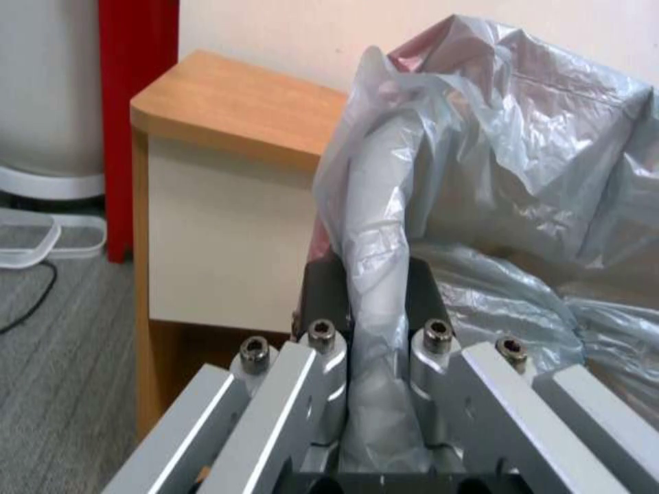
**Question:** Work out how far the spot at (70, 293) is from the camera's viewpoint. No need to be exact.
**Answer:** It's roughly 71 centimetres from the lens.

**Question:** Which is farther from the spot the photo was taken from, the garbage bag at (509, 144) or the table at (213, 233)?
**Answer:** The table is farther.

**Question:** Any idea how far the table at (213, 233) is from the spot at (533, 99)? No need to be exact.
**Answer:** I'd say 27 centimetres.

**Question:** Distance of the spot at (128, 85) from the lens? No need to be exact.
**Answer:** The camera is 68 centimetres from the spot at (128, 85).

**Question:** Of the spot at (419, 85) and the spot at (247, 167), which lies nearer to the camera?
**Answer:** The spot at (419, 85).

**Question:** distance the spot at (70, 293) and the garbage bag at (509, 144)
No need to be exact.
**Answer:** ~87 centimetres

